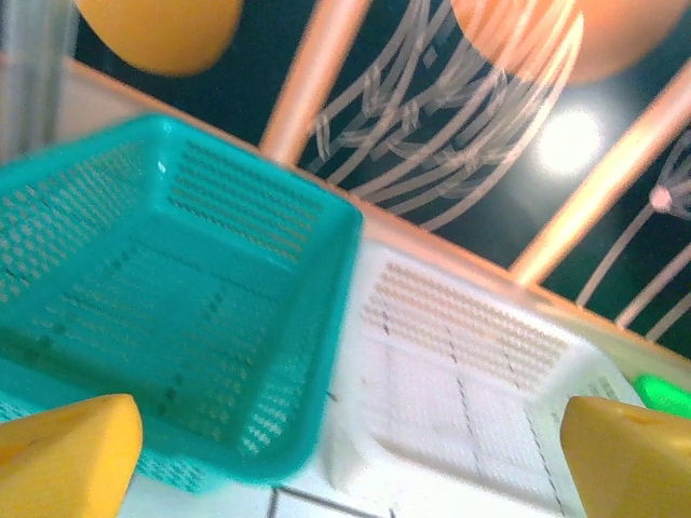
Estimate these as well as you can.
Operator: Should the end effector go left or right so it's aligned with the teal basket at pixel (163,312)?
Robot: left
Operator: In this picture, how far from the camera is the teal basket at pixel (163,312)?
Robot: 38.5 centimeters
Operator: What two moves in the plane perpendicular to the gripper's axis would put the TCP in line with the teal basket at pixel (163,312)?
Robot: left by 16.6 centimeters / down by 14.0 centimeters
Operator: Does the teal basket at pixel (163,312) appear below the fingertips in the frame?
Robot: no
